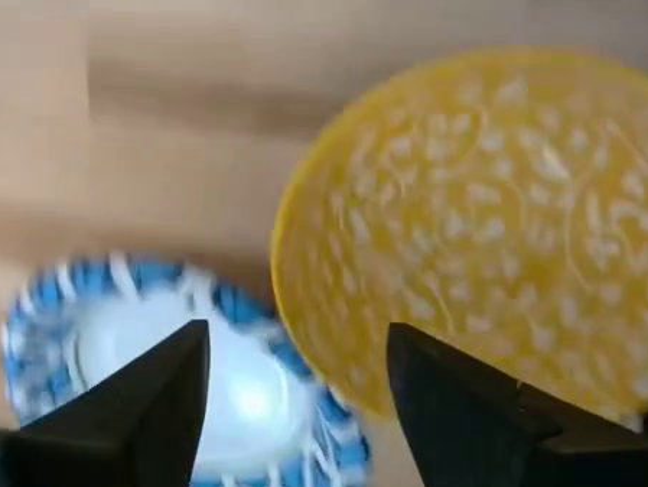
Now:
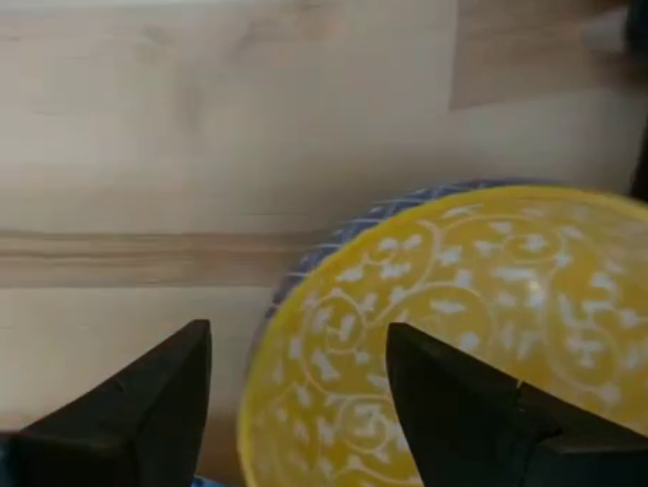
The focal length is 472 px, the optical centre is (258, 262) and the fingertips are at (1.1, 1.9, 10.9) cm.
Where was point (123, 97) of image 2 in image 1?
out of view
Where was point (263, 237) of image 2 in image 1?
[329, 99]
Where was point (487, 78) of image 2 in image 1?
out of view
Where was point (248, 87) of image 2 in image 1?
out of view
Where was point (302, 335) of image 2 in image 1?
[344, 192]
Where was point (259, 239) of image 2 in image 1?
[325, 100]
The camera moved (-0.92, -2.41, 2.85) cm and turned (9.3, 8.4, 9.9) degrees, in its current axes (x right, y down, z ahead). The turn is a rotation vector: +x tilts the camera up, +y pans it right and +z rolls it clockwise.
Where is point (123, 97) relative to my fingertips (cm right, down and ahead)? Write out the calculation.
Same point in image 1: out of view, so can't triangulate
Depth by eye ≈ 14.0 cm
Right of the camera = (x − centre x) × depth / focal length = (123 − 258) × 14.0 / 472 = -4.0 cm
Down from the camera = (y − centre y) × depth / focal length = (97 − 262) × 14.0 / 472 = -4.9 cm
From the fingertips = (right, down, depth) − fingertips = (-4.0, -4.9, 14.0) − (1.1, 1.9, 10.9) = (-5.1, -6.8, 3.1) cm
Would the fingertips close on that exact spot? no
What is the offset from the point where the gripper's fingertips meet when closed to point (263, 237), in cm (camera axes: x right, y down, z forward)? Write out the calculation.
Same point in image 1: (329, 99)
Lens distortion: small
Corrected for the turn = (329, 99) rotated by (-9.3, -8.4, -9.9) degrees = (237, 178)
Parallax in y = 178 − 237 = -59 px
Pixels from centre = 178 − 262 = -84 px
Depth = (focal length × move down − pixels from centre × move ahead) / parallax = (472 × (-2.41) − (-84) × 2.85) / (-59) = (-1137.52 − (-239.4)) / (-59) = -898.12 / (-59) = 15.2 cm
Right of the camera = (x − centre x) × depth / focal length = (263 − 258) × 15.2 / 472 = 0.2 cm
Down from the camera = (y − centre y) × depth / focal length = (237 − 262) × 15.2 / 472 = -0.8 cm
From the fingertips = (right, down, depth) − fingertips = (0.2, -0.8, 15.2) − (1.1, 1.9, 10.9) = (-0.9, -2.7, 4.3) cm
Would the fingertips close on that exact spot? no
